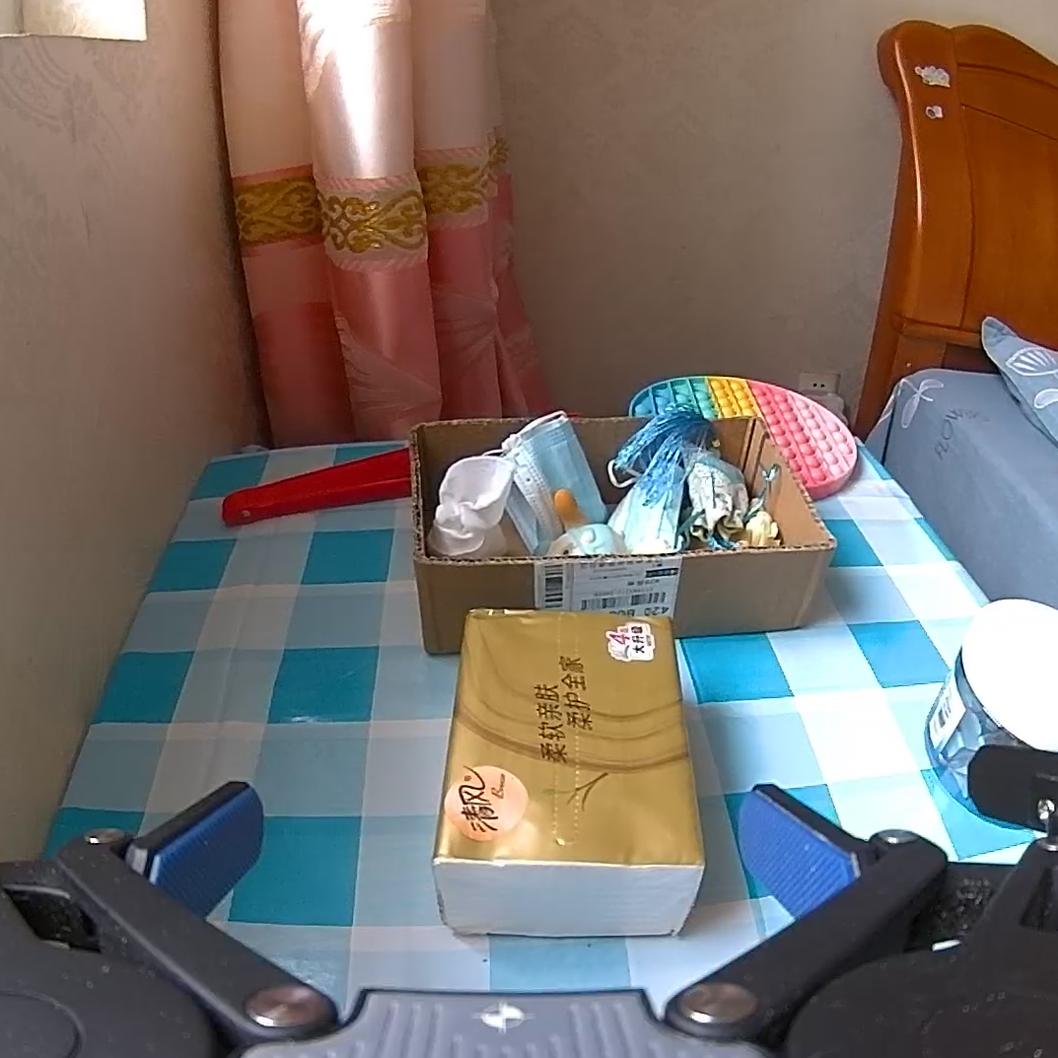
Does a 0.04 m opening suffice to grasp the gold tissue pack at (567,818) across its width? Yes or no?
No.
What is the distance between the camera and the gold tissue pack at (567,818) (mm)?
252 mm.
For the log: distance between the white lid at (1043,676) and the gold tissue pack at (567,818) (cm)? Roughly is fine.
24 cm.
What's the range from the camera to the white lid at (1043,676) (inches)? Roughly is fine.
11 in.
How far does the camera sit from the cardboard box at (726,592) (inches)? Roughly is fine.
15 in.
